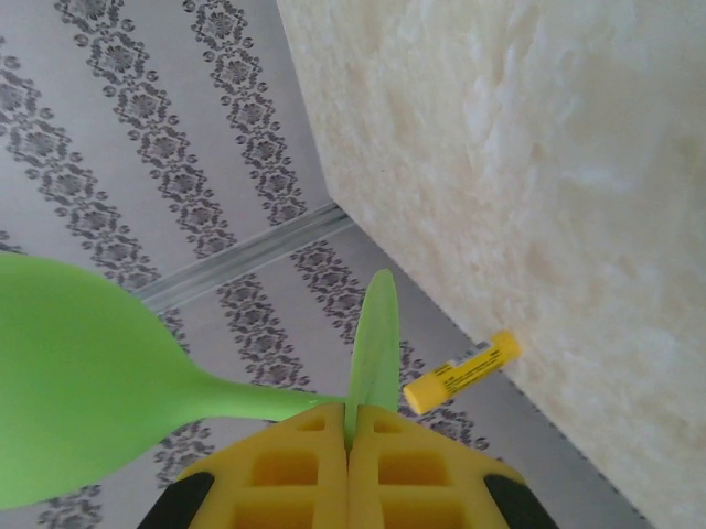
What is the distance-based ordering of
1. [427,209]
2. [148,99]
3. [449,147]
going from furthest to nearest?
[148,99], [427,209], [449,147]

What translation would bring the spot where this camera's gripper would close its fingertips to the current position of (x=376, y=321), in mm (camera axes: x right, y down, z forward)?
(7, -21, 15)

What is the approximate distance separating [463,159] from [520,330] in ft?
0.48

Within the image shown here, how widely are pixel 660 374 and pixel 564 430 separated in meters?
0.15

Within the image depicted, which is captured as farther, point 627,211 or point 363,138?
point 363,138

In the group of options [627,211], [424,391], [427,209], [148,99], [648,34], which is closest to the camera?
[648,34]

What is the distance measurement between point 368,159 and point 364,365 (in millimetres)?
424

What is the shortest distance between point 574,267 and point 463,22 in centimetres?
16.1

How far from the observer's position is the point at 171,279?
0.71m

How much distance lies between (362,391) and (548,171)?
209mm

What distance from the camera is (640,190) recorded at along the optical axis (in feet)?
0.65

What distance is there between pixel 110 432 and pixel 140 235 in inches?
23.91

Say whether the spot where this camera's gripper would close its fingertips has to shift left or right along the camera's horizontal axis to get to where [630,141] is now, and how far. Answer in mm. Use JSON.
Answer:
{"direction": "right", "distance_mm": 127}

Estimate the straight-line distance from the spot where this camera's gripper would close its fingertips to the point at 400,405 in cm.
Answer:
43.3

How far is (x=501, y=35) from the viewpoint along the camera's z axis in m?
0.23

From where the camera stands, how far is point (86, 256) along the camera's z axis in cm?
64.0

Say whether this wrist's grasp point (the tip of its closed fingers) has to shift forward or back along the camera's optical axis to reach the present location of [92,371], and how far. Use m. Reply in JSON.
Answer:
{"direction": "forward", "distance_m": 0.019}

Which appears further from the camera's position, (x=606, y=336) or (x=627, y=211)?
(x=606, y=336)

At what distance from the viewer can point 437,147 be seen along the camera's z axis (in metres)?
0.35

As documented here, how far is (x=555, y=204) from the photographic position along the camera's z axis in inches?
9.98

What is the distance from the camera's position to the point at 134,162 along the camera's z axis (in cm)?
60.1

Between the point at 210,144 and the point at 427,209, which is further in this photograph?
the point at 210,144

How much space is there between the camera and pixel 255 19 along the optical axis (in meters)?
0.57

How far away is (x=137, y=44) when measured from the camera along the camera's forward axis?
52.9 centimetres

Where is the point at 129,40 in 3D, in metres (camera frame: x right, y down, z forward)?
(-0.263, -0.278, 0.523)

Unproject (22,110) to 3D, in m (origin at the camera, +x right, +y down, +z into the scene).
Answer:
(-0.389, -0.190, 0.516)

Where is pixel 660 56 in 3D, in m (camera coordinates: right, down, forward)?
(0.122, -0.082, 0.166)
